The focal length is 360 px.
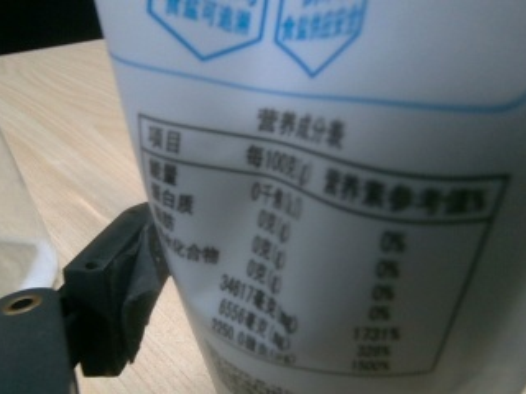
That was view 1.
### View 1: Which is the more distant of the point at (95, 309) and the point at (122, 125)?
It's the point at (122, 125).

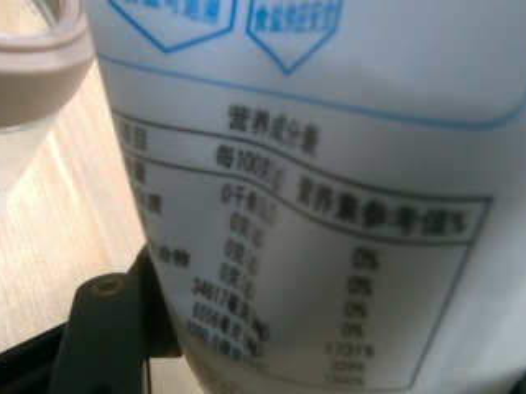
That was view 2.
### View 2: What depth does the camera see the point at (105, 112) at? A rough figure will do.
Looks like 21 centimetres.

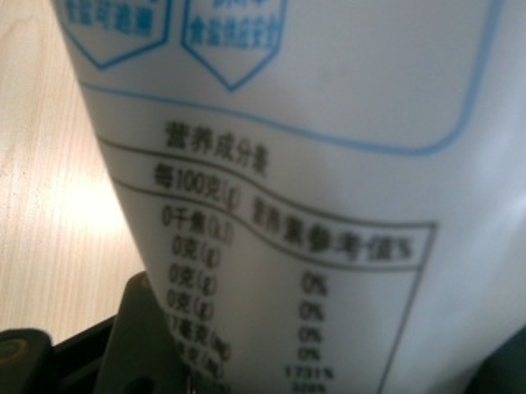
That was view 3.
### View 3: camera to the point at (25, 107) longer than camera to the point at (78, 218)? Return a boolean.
false

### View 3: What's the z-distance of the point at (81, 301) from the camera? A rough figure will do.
Roughly 27 centimetres from the viewpoint.

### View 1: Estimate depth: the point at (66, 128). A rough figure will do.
30 centimetres.

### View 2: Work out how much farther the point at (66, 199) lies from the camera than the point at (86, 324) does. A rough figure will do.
Something like 9 centimetres.

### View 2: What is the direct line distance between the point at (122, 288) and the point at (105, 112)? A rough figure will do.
About 16 centimetres apart.

